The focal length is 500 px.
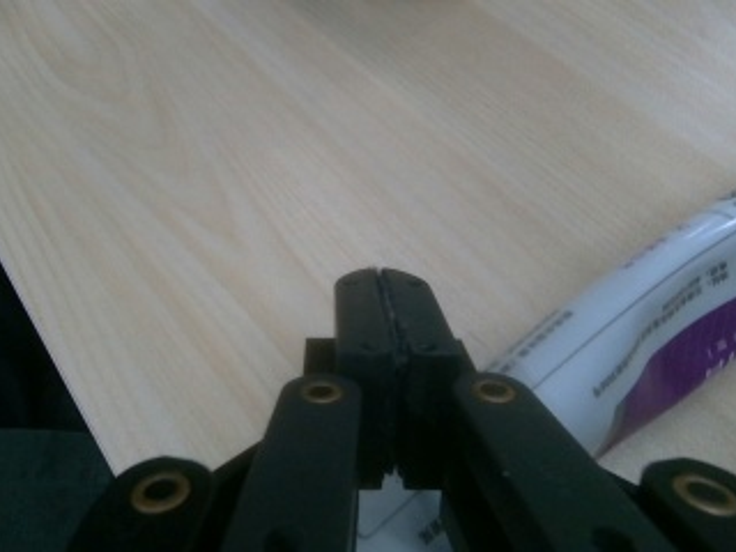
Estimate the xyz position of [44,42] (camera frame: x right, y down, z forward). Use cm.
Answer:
(-13.2, -9.6, 19.4)

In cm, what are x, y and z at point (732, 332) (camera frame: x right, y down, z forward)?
(8.3, 1.3, 12.0)

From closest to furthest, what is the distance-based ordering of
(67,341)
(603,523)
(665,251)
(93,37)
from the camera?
(603,523) → (665,251) → (67,341) → (93,37)

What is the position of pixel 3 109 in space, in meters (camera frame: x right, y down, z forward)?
(-0.139, -0.064, 0.179)

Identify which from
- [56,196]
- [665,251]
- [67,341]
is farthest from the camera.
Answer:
[56,196]

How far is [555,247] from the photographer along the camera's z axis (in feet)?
0.49

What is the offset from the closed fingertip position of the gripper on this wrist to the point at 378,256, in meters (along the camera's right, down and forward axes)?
(0.003, -0.012, 0.038)

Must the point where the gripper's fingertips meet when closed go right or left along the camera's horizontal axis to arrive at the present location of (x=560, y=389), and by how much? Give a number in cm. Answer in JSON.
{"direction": "right", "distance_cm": 3.7}

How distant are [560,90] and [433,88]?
4.3 centimetres

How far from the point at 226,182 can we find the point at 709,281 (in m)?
0.14

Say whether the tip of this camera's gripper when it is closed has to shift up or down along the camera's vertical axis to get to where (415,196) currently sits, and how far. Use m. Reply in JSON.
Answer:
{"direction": "up", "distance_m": 0.031}

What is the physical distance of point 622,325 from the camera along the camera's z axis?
0.11 m

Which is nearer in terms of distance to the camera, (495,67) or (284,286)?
(284,286)

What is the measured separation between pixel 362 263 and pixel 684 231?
0.08 m

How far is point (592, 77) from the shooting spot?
0.18 m

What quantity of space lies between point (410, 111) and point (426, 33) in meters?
0.04

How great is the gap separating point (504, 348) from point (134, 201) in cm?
12.5

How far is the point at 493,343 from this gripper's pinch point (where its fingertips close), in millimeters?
44

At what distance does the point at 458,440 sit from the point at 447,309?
0.249 ft

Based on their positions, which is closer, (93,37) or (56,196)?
(56,196)

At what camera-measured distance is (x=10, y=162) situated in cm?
16.9

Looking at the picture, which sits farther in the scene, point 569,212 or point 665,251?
point 569,212

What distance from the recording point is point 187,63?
0.19 meters

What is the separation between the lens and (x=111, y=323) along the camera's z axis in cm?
14.3

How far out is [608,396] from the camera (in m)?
0.10

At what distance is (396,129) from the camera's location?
17.1 centimetres

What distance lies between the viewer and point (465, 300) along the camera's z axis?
0.14 m
